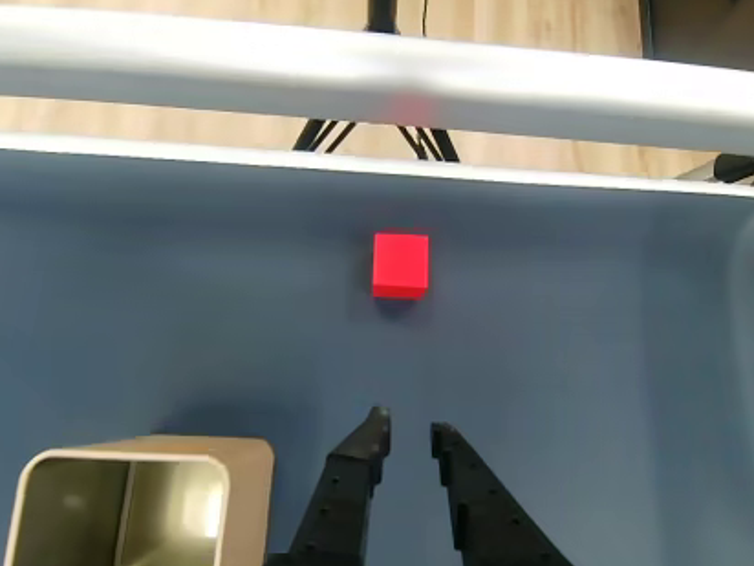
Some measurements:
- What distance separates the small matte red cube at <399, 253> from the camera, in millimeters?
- ~252 mm
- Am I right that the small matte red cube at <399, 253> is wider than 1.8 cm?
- Yes
